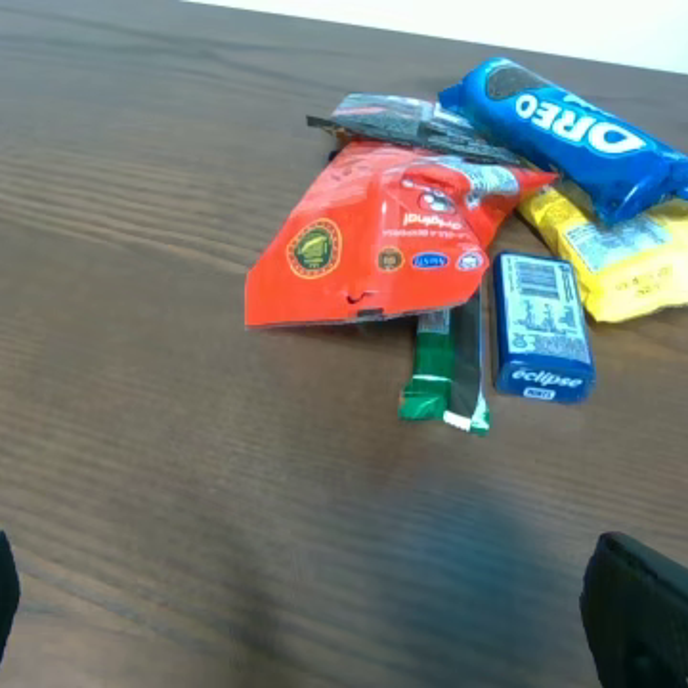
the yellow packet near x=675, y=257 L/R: right
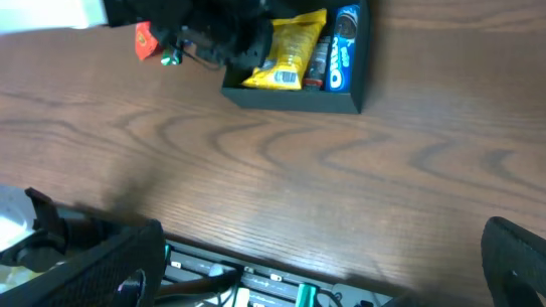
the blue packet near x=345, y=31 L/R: right
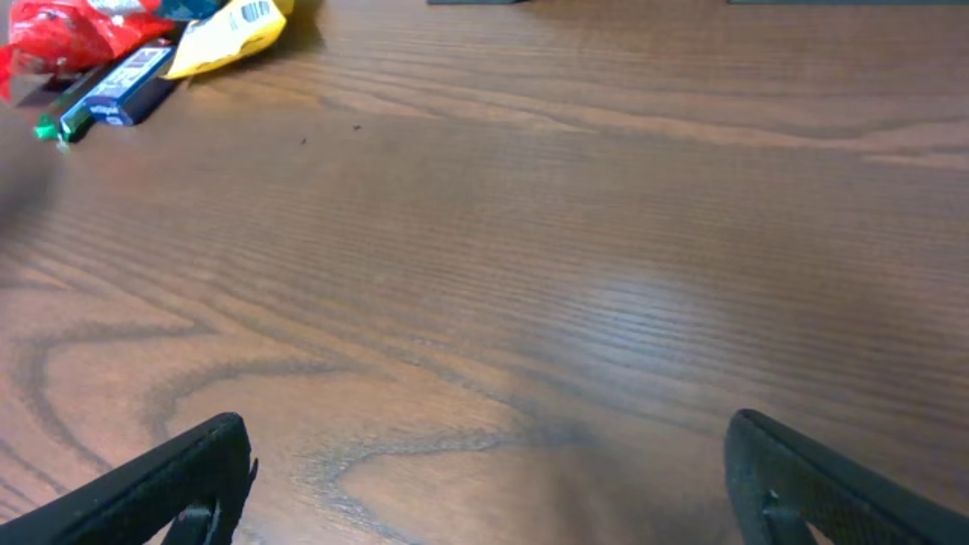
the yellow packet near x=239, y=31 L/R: left
